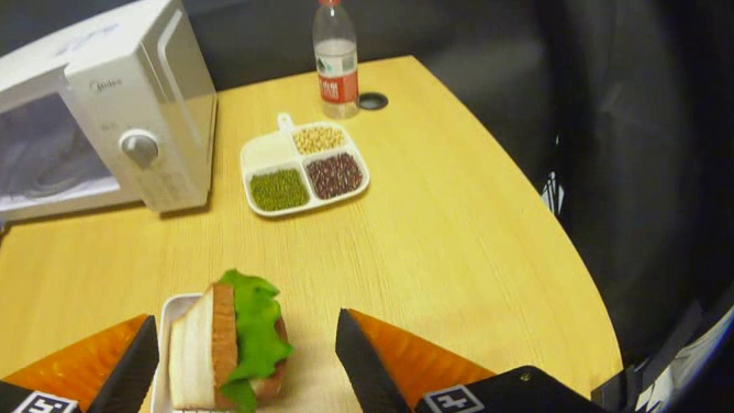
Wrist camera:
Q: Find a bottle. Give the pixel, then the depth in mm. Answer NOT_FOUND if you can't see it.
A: [336, 55], 430 mm
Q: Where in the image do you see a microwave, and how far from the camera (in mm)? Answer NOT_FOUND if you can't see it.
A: [107, 99], 243 mm
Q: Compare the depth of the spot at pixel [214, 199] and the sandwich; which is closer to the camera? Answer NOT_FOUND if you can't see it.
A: The sandwich, it seems.
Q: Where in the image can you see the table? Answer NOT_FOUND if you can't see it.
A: [470, 254]
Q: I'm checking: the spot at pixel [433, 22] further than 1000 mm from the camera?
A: No
